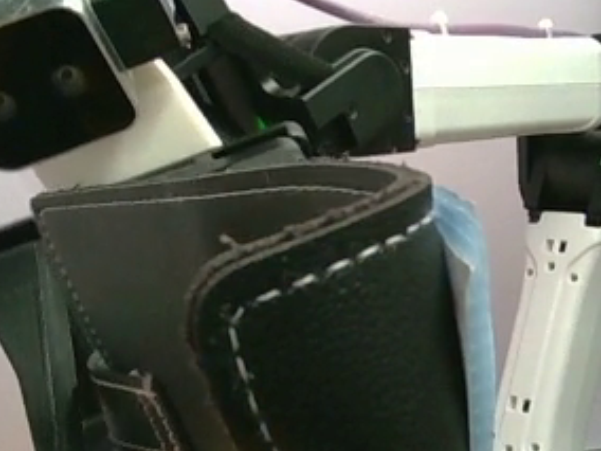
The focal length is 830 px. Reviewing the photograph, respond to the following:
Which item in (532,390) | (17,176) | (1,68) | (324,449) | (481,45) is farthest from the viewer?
(17,176)

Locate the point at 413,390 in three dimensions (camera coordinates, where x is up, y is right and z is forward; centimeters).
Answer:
(-1.5, 1.1, 7.6)

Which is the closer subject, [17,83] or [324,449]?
[324,449]

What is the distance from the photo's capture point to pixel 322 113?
326mm

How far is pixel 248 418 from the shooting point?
0.077 meters

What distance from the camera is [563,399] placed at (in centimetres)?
48.8

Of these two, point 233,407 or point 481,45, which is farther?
point 481,45

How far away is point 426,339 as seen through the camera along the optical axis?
77 mm

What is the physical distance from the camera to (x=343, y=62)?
0.342m

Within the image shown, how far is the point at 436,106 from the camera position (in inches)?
15.28

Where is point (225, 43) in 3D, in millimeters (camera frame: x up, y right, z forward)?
(69, -27, 323)

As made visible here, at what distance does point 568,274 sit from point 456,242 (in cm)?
43.7

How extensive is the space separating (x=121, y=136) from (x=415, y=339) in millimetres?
174

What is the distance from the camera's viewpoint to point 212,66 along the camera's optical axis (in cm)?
32.2

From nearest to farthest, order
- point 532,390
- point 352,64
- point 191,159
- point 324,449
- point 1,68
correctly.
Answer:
point 324,449
point 1,68
point 191,159
point 352,64
point 532,390

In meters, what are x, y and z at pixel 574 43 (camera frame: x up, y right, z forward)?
(0.105, 0.157, 0.460)

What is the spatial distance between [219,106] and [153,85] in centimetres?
9.5

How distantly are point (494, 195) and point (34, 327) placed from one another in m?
0.610

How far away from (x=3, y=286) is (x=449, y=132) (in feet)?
0.769

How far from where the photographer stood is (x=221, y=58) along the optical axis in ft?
1.069

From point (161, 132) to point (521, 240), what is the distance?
0.591 metres

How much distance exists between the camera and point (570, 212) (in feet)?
1.629
